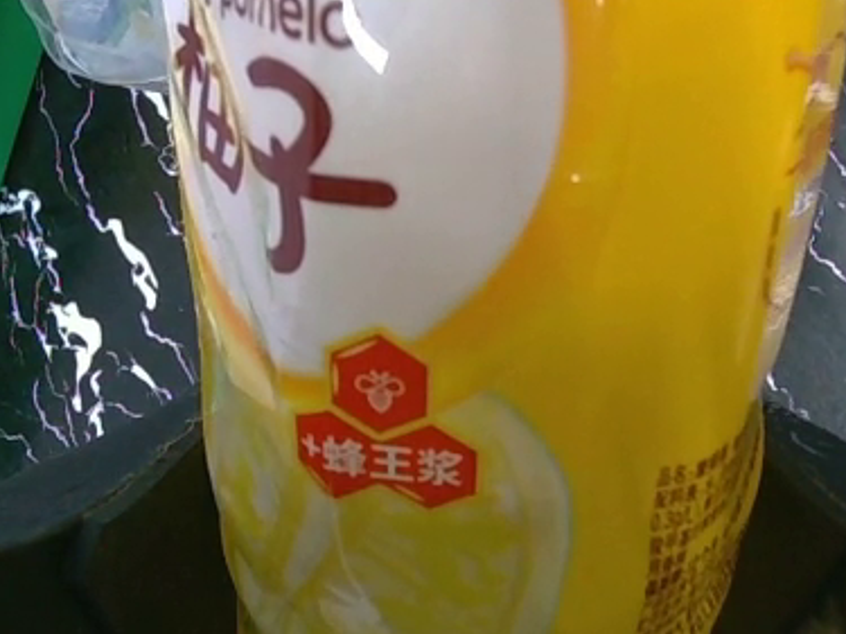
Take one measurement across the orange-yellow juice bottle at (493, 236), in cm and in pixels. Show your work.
True span: about 5.2 cm
Edges: (188, 236), (804, 236)
Apparent span = 804 - 188 = 616 px
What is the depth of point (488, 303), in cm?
6.6
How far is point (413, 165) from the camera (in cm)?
6.2
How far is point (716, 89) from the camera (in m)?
0.06
